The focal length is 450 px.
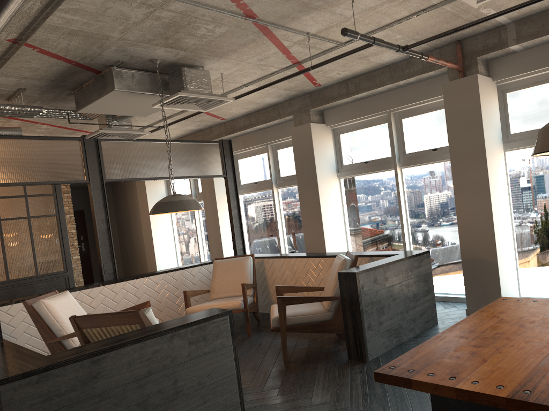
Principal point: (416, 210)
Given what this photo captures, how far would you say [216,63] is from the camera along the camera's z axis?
15.7 feet

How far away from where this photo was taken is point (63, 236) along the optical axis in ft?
21.5

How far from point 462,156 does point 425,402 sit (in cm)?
276

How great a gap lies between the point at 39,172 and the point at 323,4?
4525mm

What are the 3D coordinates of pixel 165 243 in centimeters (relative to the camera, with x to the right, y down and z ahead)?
(-567, 77, 1010)

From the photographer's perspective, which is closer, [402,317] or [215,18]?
[215,18]

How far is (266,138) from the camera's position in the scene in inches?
302

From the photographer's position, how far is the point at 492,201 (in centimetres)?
489

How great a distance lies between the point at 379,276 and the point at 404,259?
42cm

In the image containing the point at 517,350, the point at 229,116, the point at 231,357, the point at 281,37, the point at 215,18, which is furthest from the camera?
the point at 229,116

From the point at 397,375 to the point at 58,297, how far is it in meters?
4.37

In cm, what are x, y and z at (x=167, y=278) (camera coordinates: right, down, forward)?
(-332, 92, 597)

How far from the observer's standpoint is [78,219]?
11.9 metres

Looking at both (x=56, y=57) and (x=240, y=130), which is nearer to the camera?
(x=56, y=57)

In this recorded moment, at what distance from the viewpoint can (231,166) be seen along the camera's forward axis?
7641 millimetres

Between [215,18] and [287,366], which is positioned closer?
[215,18]

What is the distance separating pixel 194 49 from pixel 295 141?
250 centimetres

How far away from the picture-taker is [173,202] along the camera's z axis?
14.3ft

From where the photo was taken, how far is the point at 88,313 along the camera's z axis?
10.3ft

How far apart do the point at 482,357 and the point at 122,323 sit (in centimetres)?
260

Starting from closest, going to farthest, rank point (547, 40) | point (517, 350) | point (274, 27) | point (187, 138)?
point (517, 350), point (274, 27), point (547, 40), point (187, 138)

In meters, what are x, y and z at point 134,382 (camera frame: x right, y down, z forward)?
(-1.58, 0.97, 2.51)

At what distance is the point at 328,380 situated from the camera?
12.2 ft
